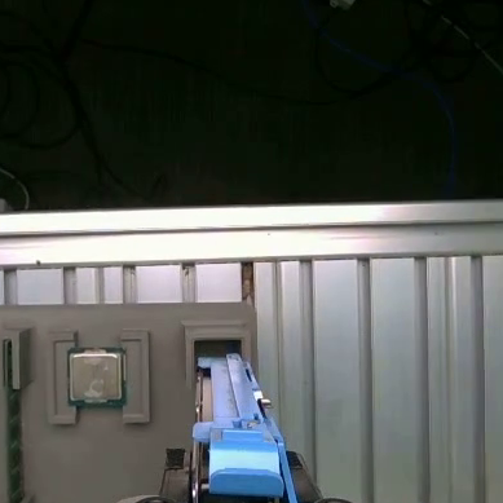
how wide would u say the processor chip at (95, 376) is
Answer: 3.6 centimeters
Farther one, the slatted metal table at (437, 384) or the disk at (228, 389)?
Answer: the slatted metal table
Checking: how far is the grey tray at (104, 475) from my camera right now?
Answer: 33.7 centimeters
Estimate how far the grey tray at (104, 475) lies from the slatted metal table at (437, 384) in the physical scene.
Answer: 23.6 centimeters
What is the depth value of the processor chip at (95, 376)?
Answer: 32.3 centimeters
